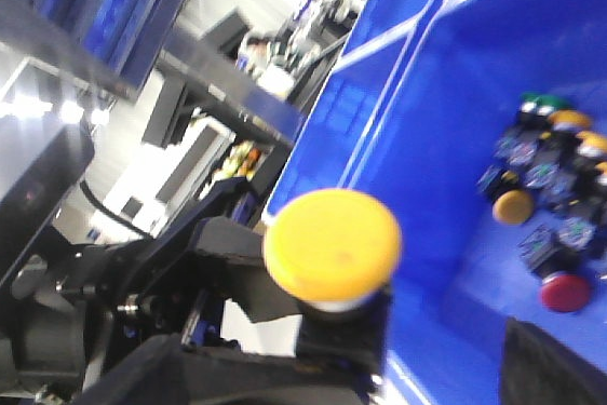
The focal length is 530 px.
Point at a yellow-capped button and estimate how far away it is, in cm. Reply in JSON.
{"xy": [333, 242], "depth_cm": 14.7}
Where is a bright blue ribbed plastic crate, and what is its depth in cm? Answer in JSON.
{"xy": [592, 40], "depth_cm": 47.7}
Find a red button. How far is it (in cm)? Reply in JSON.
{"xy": [566, 293], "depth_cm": 42.8}
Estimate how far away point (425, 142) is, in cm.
58.0
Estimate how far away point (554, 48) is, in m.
0.522
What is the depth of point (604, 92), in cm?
51.2
